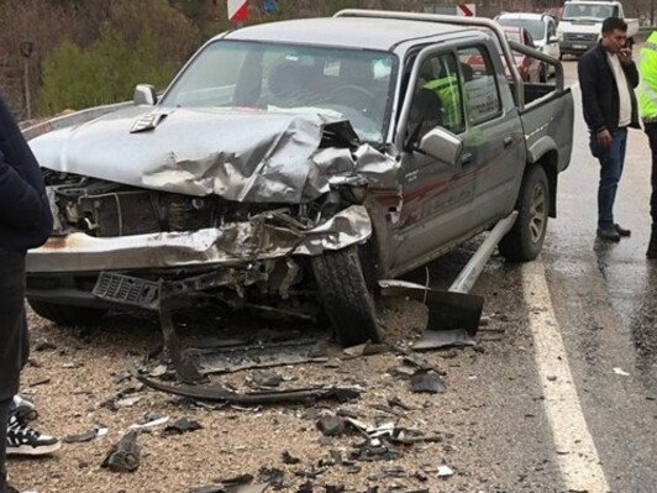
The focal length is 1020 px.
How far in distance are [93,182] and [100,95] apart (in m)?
8.94

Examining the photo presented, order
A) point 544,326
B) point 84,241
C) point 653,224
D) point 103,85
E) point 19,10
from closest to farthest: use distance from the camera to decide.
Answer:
point 84,241 → point 544,326 → point 653,224 → point 103,85 → point 19,10

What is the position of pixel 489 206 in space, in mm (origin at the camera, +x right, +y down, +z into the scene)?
(1082, -265, 6787)

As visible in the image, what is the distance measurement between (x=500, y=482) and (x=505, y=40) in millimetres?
4542

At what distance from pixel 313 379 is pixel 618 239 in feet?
13.1

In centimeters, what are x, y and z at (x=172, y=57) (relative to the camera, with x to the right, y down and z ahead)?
(-268, -327, 1769)

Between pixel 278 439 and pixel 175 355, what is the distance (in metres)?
0.92

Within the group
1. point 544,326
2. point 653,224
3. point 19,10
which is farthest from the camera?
point 19,10

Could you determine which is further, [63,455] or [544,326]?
[544,326]

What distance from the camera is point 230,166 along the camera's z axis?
505 centimetres

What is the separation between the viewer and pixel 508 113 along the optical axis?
23.5 ft

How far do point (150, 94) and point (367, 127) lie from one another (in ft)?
5.12

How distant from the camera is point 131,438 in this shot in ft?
14.2

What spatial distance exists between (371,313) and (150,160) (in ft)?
4.40

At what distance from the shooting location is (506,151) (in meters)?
7.01

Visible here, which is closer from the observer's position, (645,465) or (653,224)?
(645,465)

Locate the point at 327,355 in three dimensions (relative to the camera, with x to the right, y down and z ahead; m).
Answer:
(0.00, 0.55, 5.35)

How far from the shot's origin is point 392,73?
6001 millimetres

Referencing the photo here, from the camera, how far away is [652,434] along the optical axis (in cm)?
449

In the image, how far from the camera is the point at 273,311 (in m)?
5.41

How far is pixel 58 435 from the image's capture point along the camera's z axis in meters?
4.46

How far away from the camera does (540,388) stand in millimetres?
5018
